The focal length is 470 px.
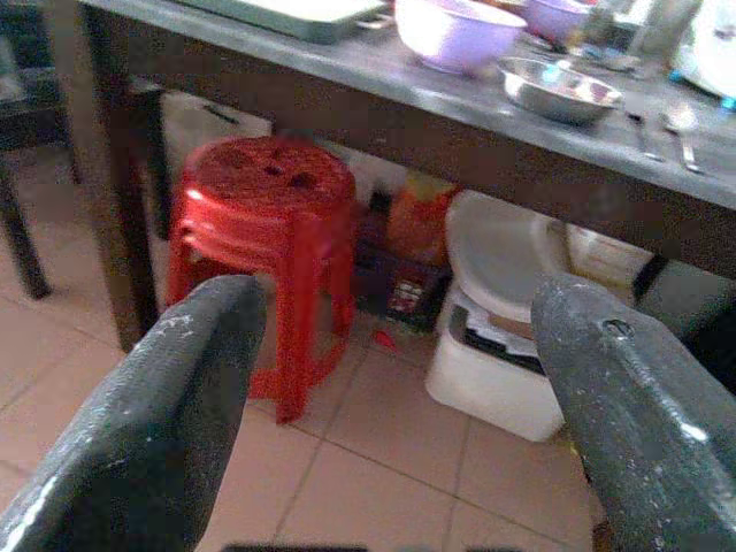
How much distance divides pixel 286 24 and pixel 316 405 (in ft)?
2.395

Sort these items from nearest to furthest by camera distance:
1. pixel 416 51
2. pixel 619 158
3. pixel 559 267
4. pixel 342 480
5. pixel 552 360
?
1. pixel 552 360
2. pixel 619 158
3. pixel 416 51
4. pixel 342 480
5. pixel 559 267

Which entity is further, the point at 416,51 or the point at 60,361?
the point at 60,361

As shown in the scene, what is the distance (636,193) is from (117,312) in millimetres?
967

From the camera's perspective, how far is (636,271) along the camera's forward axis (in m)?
0.943

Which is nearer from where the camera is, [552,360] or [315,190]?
[552,360]

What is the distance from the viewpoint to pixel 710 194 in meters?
0.430

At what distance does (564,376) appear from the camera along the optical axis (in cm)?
8.6

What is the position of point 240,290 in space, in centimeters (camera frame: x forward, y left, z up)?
(8.8, 2.5, -0.3)

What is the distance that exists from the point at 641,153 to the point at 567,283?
42.8cm

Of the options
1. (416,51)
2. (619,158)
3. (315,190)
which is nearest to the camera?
(619,158)

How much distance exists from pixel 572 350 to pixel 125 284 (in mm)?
967

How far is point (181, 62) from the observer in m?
0.550

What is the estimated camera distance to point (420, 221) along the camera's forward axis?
1.037m

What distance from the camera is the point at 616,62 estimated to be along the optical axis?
0.788m

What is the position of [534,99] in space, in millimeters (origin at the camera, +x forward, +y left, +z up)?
(456, -158, 173)

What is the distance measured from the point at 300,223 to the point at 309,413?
1.452 feet

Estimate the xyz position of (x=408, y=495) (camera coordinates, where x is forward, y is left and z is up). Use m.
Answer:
(0.890, -0.069, -0.419)

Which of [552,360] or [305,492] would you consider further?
[305,492]

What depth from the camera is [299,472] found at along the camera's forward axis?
2.879 feet

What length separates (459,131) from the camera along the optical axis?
476 millimetres

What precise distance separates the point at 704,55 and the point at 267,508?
1.026m

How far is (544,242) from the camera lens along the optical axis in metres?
1.058
